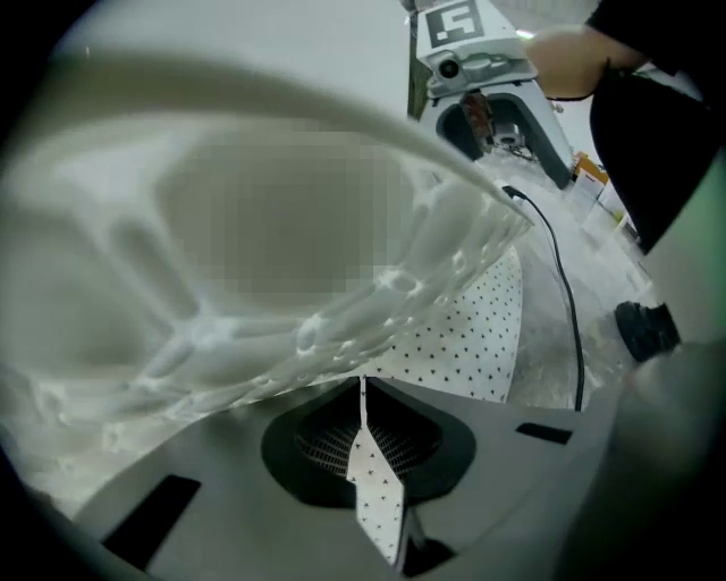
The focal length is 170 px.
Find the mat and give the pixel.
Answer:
(465, 330)

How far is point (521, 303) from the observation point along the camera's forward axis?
179 millimetres

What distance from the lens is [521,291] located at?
0.620 feet
